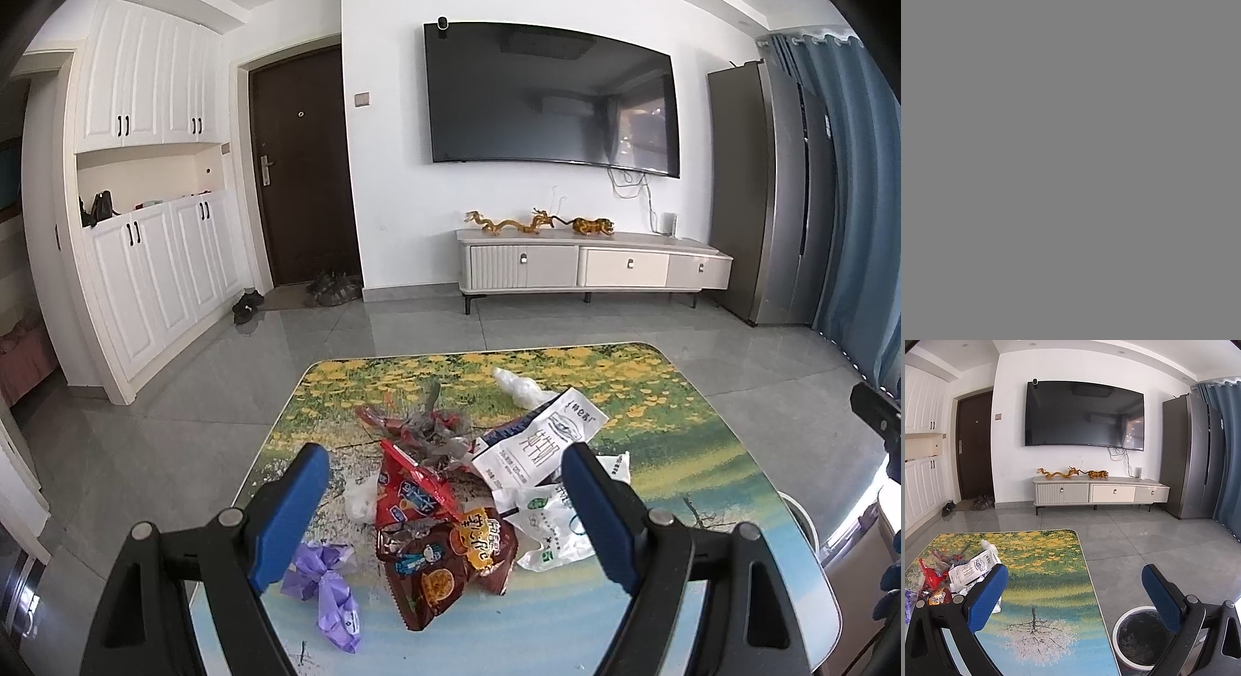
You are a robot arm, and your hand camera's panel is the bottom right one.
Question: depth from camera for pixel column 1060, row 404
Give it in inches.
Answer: about 65 in

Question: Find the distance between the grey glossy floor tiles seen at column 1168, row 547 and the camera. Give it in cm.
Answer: about 123 cm

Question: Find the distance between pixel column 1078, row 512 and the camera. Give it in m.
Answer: about 1.94 m

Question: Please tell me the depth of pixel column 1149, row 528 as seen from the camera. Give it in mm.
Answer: about 1585 mm

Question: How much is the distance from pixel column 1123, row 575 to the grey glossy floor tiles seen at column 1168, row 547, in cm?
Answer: about 62 cm

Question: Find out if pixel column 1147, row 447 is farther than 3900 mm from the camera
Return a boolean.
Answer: false

